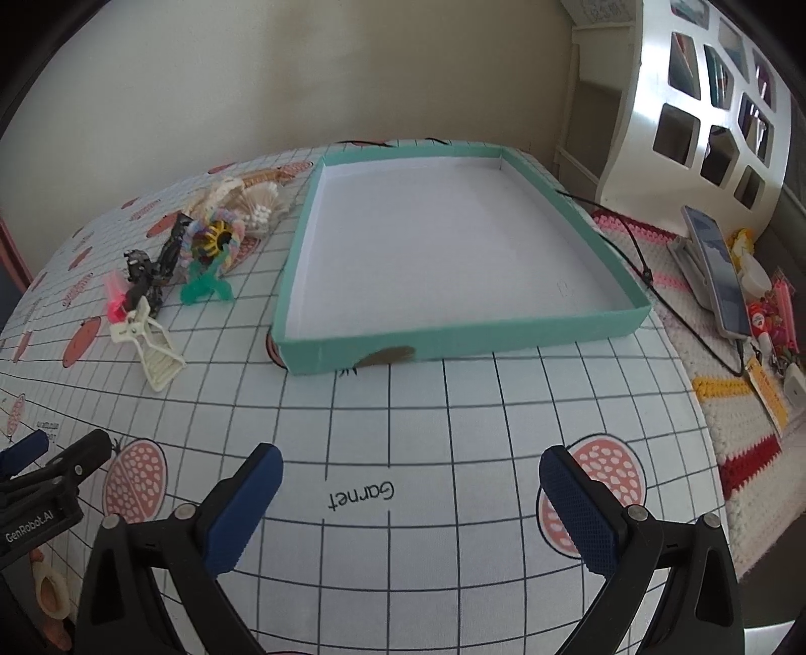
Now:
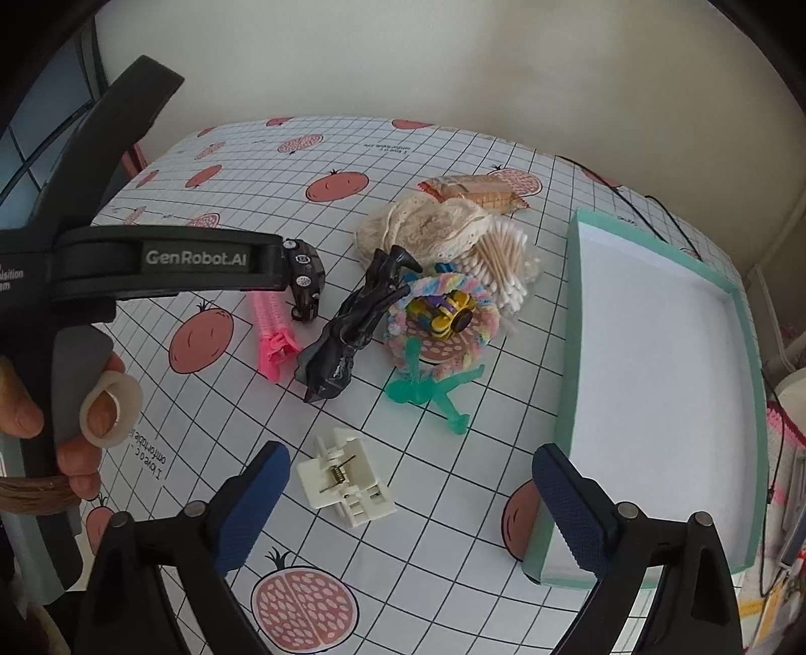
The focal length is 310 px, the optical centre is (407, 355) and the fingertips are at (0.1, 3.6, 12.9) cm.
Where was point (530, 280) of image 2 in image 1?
[282, 209]
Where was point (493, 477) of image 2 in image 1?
[255, 317]
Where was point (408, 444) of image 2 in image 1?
[195, 324]
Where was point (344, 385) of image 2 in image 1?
[154, 304]
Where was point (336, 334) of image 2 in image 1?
[146, 273]
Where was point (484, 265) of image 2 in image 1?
[241, 209]
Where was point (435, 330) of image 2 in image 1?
[206, 250]
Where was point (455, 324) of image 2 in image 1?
[220, 243]
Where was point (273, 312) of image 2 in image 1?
[116, 287]
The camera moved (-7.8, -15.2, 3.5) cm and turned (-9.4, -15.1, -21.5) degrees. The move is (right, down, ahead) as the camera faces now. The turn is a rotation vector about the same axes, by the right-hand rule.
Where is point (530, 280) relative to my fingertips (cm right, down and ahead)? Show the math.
Match in image 1: (282, 209)
Lens distortion: too large to triangulate
Depth by eye ≈ 21.8 cm
Right of the camera ≈ 9.3 cm
Down from the camera ≈ -5.7 cm
Offset = (right, down, depth) - fingertips = (9.3, -5.7, 21.8) - (0.1, 3.6, 12.9) = (9.2, -9.3, 8.9) cm
Between the fingers? no
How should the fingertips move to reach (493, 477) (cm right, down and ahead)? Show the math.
Match in image 1: (255, 317)
Lens distortion: too large to triangulate
Depth by eye ≈ 16.3 cm
Right of the camera ≈ 4.9 cm
Down from the camera ≈ 7.0 cm
Offset = (right, down, depth) - fingertips = (4.9, 7.0, 16.3) - (0.1, 3.6, 12.9) = (4.8, 3.4, 3.4) cm
Between the fingers? no
